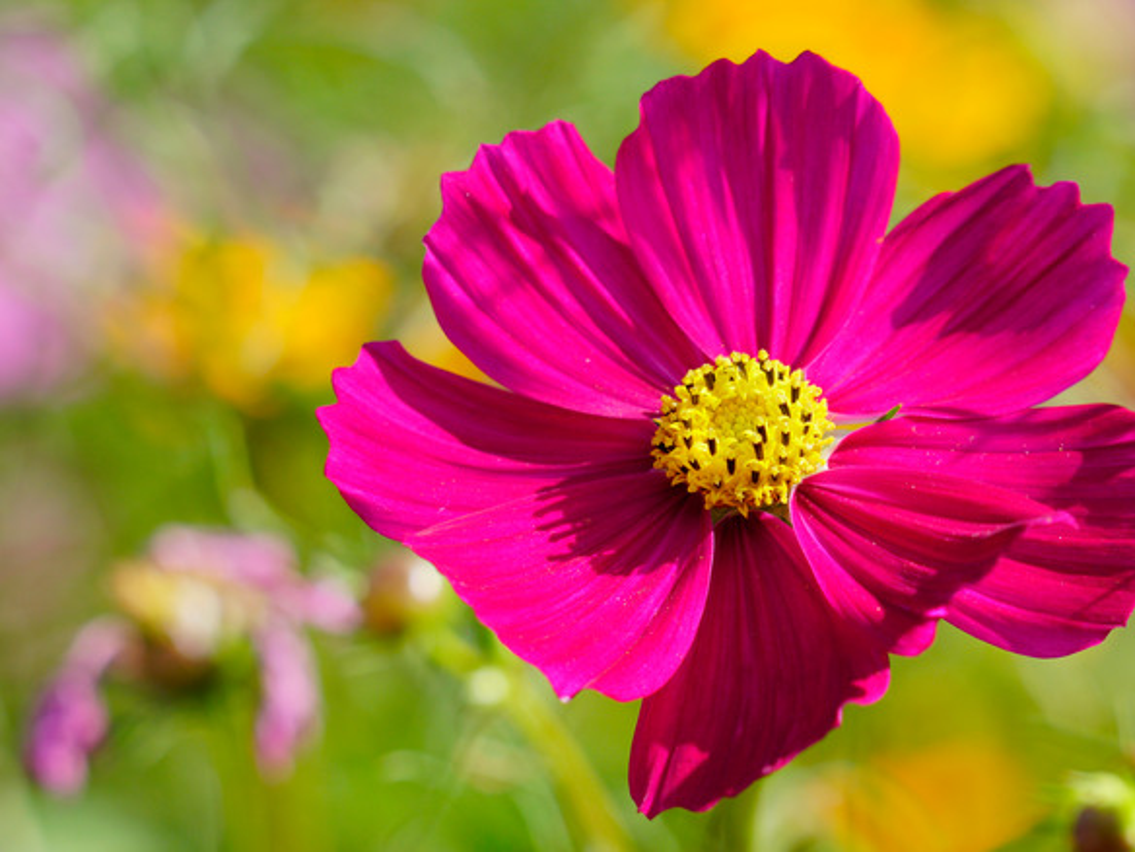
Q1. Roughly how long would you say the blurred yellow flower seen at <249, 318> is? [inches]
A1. I'd guess 1.5 in.

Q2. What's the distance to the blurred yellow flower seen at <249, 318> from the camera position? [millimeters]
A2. Maybe 289 mm.

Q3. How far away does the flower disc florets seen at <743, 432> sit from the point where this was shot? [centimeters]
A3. It's about 18.9 cm away.

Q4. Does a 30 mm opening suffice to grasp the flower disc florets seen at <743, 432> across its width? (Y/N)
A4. Y

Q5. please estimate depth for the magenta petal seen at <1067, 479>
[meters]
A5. 0.178 m, roughly.

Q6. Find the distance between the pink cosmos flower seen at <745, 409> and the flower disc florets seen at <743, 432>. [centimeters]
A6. Around 0.3 cm, point to point.

